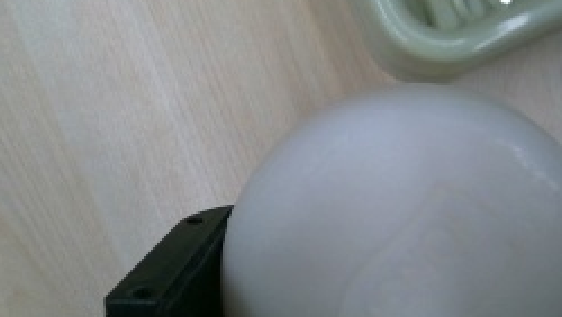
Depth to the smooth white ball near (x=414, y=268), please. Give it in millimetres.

64mm

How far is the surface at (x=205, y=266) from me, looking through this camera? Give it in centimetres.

7.8cm

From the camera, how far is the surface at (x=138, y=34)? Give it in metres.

0.165m

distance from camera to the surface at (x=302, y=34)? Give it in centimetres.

15.7cm

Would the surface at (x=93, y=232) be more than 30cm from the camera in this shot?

No

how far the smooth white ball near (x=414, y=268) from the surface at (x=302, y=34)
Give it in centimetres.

10.8cm

